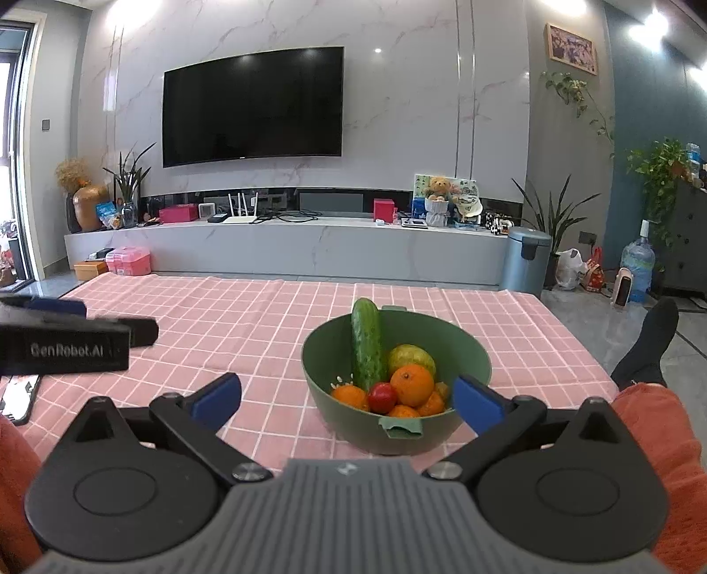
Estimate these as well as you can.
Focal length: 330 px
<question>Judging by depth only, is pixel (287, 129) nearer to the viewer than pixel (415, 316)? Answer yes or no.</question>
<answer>no</answer>
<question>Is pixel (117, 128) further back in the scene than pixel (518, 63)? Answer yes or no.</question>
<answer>yes</answer>
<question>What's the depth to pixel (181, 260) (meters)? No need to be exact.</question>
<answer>1.9 m.</answer>
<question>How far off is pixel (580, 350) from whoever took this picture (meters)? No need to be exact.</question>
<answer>It's about 0.5 m away.</answer>
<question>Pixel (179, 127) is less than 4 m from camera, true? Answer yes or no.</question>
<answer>yes</answer>
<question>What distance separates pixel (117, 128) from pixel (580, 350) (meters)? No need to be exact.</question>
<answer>2.9 m or so.</answer>
